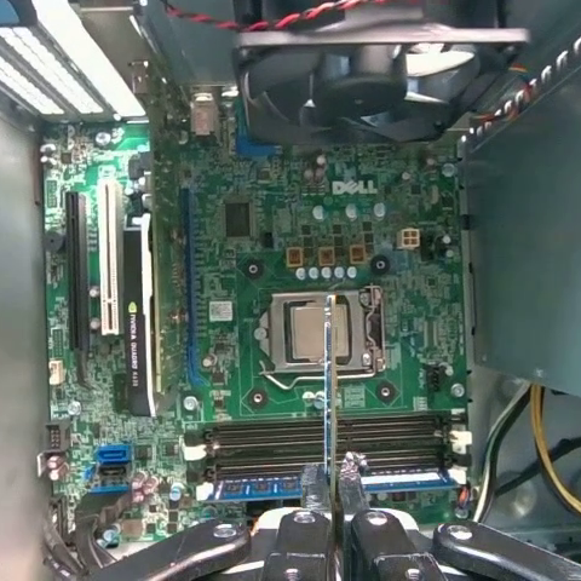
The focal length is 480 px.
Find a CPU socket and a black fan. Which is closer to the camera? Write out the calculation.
CPU socket: at (291, 333), depth ≈ 27.8 cm
Black fan: at (324, 85), depth ≈ 17.8 cm
Compare the depths: 17.8 < 27.8
Closer to the camera: black fan
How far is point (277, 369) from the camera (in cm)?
27.7
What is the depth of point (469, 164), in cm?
29.1
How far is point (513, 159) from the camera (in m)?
0.238
